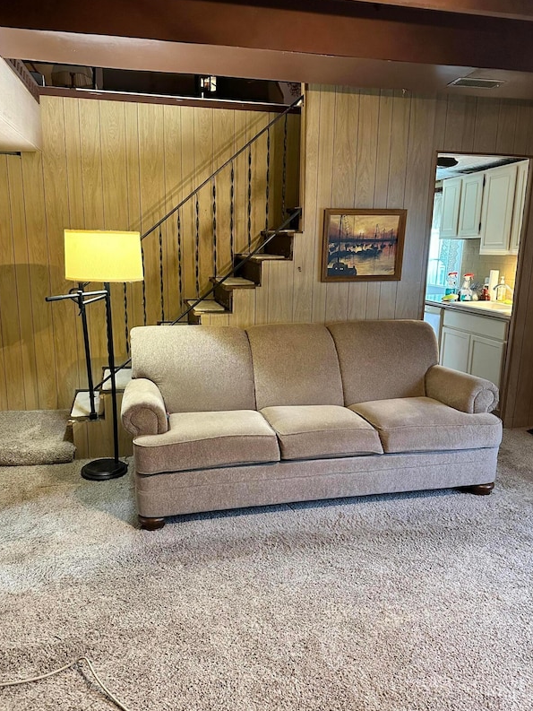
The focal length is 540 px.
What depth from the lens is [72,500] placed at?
3.07 metres

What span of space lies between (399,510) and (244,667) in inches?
58.1

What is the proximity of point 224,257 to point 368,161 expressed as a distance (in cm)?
139

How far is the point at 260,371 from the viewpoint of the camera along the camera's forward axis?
11.5 ft

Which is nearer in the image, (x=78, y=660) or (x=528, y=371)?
(x=78, y=660)

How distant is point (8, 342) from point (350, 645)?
3447 mm

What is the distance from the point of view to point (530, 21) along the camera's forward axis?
9.86 feet

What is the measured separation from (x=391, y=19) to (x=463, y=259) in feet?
12.1

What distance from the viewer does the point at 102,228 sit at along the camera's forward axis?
4230mm

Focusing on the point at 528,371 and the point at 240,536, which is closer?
the point at 240,536

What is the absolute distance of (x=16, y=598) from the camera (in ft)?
7.28

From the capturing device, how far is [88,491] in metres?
3.19

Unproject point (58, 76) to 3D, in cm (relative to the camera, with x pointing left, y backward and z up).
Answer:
(161, -417, 216)

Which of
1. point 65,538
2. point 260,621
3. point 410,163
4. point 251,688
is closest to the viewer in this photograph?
point 251,688

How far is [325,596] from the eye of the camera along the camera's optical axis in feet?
7.50

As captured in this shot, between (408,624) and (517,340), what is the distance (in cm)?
296

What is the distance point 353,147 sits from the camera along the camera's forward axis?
3.82m

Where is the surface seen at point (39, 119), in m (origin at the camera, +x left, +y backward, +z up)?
(1.66, -3.92, 1.72)

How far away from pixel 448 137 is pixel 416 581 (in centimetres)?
312

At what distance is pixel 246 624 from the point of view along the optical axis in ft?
6.90

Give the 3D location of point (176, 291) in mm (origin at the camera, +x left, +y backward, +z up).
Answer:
(754, -4470, 530)

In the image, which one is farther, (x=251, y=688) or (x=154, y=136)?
(x=154, y=136)

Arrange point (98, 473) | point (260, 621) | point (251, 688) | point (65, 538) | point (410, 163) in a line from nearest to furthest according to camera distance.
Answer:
point (251, 688), point (260, 621), point (65, 538), point (98, 473), point (410, 163)
